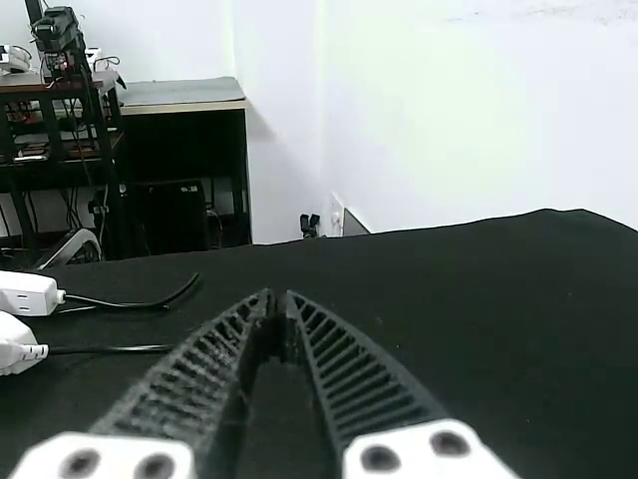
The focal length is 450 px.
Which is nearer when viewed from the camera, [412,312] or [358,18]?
[412,312]

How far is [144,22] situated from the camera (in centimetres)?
139.0

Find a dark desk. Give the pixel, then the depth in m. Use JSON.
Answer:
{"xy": [150, 149], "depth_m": 1.399}

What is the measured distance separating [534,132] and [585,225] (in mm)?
205

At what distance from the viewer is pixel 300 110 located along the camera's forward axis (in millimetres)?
1470

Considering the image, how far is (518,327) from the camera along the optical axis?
0.344 m

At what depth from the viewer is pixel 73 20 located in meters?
0.988

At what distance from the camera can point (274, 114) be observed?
58.02 inches

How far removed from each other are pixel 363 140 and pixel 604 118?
68.2 centimetres

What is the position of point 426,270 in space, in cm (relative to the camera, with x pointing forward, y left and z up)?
(41.8, -10.4, -3.3)

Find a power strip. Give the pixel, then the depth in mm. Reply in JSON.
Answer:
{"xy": [22, 293], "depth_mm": 338}

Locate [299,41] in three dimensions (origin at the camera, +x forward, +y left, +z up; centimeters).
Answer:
(139.4, 4.4, 59.4)

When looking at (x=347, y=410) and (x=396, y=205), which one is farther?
(x=396, y=205)

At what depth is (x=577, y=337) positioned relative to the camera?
0.334m

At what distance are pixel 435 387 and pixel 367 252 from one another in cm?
18.1

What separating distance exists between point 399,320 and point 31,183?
1.103 metres

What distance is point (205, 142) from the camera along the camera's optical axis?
4.769 ft

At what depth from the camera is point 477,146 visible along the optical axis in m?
0.773

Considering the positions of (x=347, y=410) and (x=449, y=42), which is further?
(x=449, y=42)
